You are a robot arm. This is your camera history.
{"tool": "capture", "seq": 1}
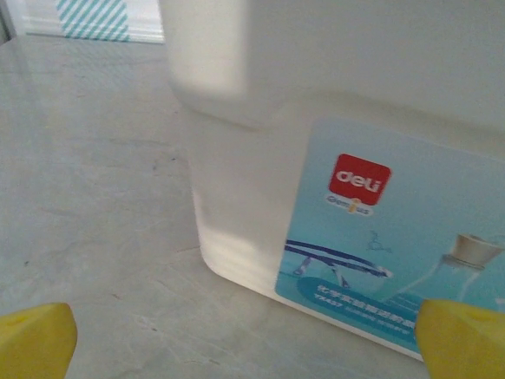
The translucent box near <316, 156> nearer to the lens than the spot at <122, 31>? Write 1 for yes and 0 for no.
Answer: 1
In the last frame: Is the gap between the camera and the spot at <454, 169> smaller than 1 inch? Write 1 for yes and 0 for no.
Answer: 0
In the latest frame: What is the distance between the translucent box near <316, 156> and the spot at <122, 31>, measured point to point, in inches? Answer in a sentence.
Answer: From the translucent box near <316, 156> to the spot at <122, 31> it is 17.2 inches.
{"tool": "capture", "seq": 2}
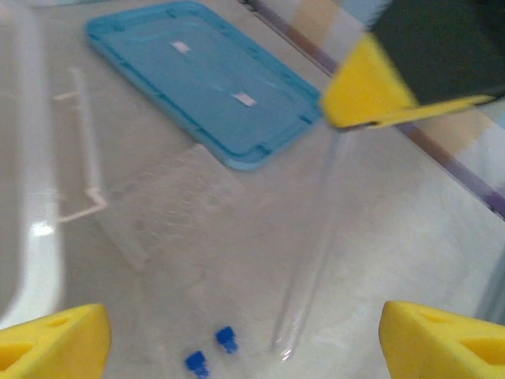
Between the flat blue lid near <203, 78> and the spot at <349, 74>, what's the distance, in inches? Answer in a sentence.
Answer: A string stretched from the flat blue lid near <203, 78> to the spot at <349, 74> would measure 15.7 inches.
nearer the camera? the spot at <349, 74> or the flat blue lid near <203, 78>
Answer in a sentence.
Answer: Comparing how far the spot at <349, 74> and the flat blue lid near <203, 78> are from the camera, the nearer is the spot at <349, 74>.
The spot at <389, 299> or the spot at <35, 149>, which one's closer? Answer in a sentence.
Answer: In this photo, of the spot at <35, 149> and the spot at <389, 299>, the one closer to the camera is the spot at <35, 149>.
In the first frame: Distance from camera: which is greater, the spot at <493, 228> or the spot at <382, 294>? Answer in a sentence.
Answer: Of the spot at <493, 228> and the spot at <382, 294>, the more distant from the viewpoint is the spot at <382, 294>.
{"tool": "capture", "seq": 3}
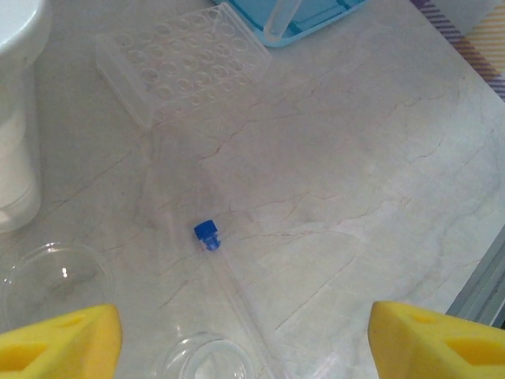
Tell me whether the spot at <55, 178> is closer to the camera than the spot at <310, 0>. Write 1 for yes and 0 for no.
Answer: 1
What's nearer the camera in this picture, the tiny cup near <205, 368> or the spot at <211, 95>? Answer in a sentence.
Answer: The nearer to the camera, of the tiny cup near <205, 368> and the spot at <211, 95>, is the tiny cup near <205, 368>.
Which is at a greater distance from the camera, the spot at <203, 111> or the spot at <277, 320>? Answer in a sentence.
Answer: Of the spot at <203, 111> and the spot at <277, 320>, the one farther from the camera is the spot at <203, 111>.
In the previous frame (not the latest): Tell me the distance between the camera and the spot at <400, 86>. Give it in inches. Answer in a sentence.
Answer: The spot at <400, 86> has a depth from the camera of 5.1 inches.
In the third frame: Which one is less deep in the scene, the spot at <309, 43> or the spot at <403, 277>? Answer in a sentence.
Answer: In the comparison between the spot at <309, 43> and the spot at <403, 277>, the closer to the camera is the spot at <403, 277>.
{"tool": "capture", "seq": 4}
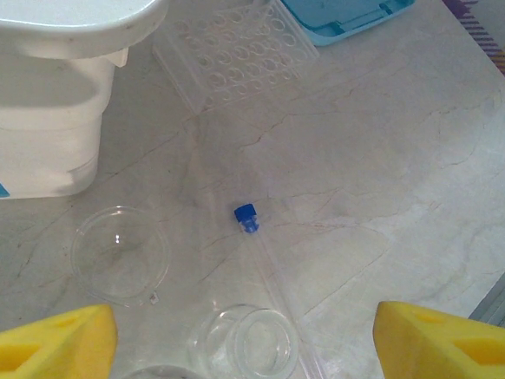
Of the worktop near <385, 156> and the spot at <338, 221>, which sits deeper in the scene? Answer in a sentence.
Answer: Looking at the worktop near <385, 156> and the spot at <338, 221>, the one further back is the worktop near <385, 156>.
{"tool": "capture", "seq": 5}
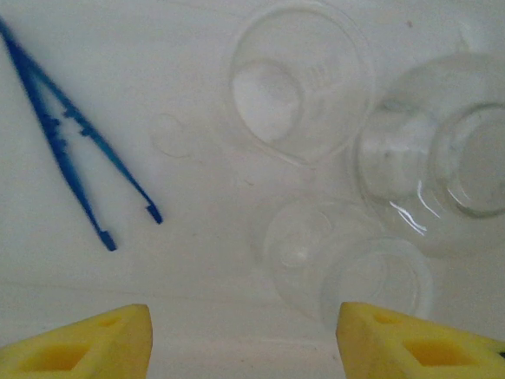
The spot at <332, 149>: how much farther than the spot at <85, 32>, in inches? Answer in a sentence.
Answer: The front-to-back separation from the spot at <85, 32> back to the spot at <332, 149> is 1.0 inches.
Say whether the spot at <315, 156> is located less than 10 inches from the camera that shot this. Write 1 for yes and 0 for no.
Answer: 1
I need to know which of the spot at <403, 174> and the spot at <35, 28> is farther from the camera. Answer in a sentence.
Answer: Between the spot at <403, 174> and the spot at <35, 28>, the more distant from the lens is the spot at <403, 174>.
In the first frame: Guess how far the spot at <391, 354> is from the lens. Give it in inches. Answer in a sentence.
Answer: The spot at <391, 354> lies at roughly 6.3 inches from the camera.
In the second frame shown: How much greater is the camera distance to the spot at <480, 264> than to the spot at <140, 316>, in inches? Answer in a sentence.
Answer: Compared with the spot at <140, 316>, the spot at <480, 264> is farther from the lens by 7.0 inches.
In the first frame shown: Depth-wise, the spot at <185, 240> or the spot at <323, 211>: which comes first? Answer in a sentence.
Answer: In the comparison between the spot at <185, 240> and the spot at <323, 211>, the closer to the camera is the spot at <323, 211>.
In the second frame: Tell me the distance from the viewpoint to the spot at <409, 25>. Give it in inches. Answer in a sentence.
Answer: The spot at <409, 25> is at a depth of 4.9 inches.
